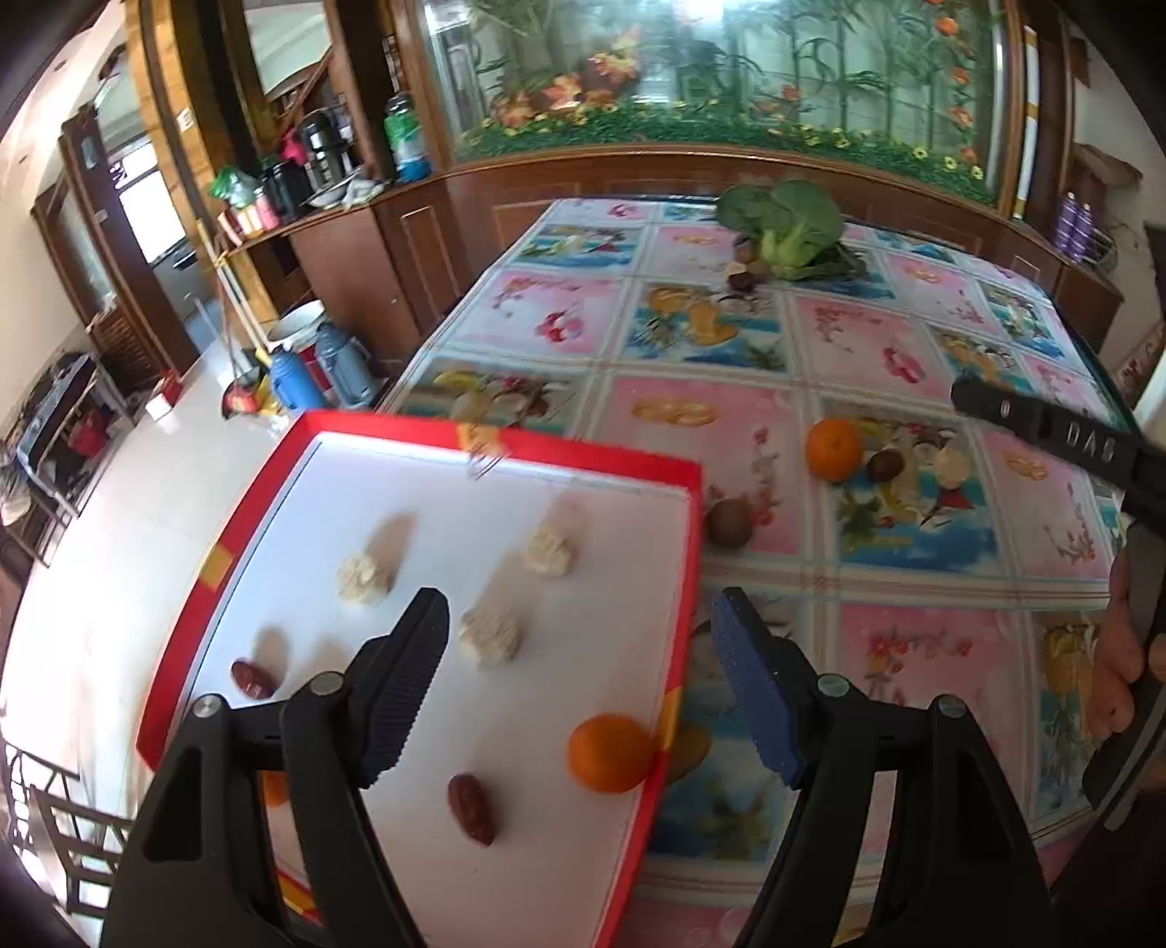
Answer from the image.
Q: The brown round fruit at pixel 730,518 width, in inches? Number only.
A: 0.9
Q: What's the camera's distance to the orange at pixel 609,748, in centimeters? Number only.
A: 13.3
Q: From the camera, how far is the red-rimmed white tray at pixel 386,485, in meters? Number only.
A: 0.244
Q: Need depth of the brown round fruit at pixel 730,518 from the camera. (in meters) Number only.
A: 0.196
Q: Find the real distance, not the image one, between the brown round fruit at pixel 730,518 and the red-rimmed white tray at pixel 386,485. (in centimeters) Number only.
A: 18.7
